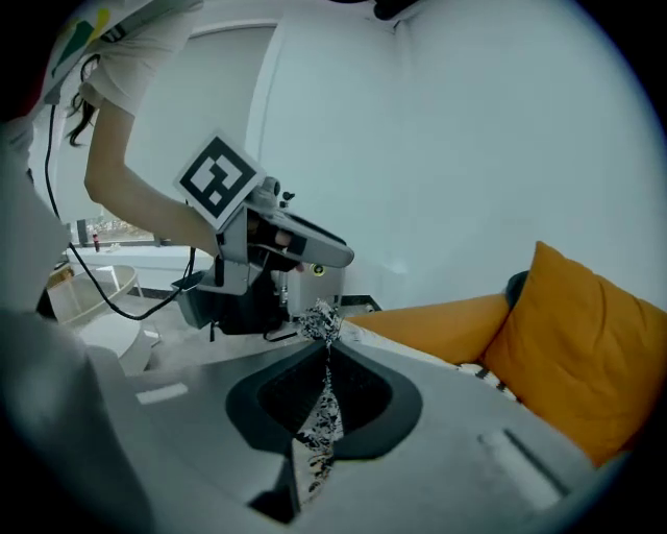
Please tell me the depth of the spot at pixel (416, 144) as seen from the camera.
Roughly 68 cm.

Compute the depth of the spot at pixel (280, 131) in camera coordinates.
Roughly 76 cm.

Can you tell how far the spot at pixel (390, 183) is from the camera?
Roughly 87 cm.

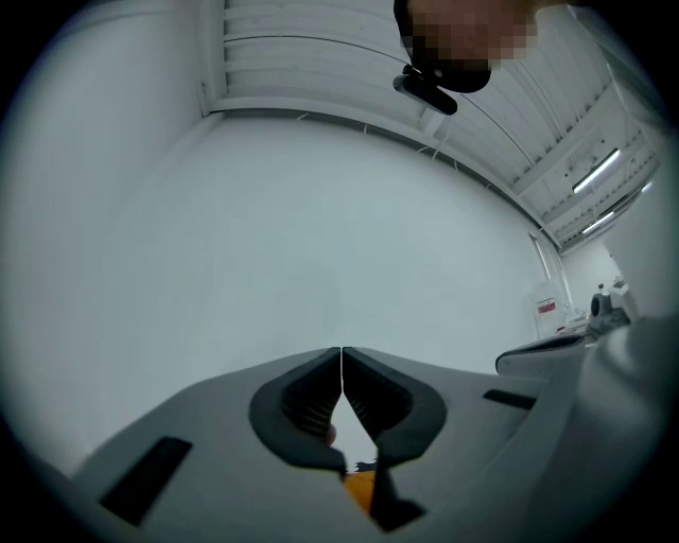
Please tell me the depth of the spot at pixel (245, 281) as seen from the camera.
Roughly 46 cm.

Compute the depth of the spot at pixel (412, 158) in camera coordinates.
Roughly 103 cm.

Can you tell how far the spot at pixel (423, 372) is from the camera?
Roughly 7 cm.

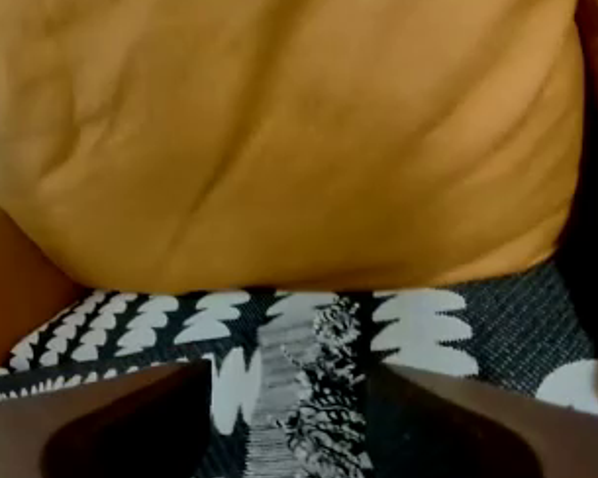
Please tell me the depth of the spot at pixel (438, 312) as seen from the camera.
Roughly 13 cm.

Compute the depth of the spot at pixel (312, 214) in camera coordinates.
Roughly 12 cm.

Can you tell how far the spot at pixel (128, 290) is from the camera?
Roughly 25 cm.

